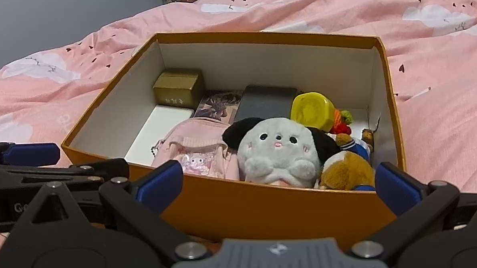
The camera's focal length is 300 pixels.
Measure the width of the small gold box @ column 179, row 87 from the image. Use m. Leave out the unit.
0.071
What is the depth value of the small gold box @ column 179, row 87? Use m. Leave out the unit.
0.376
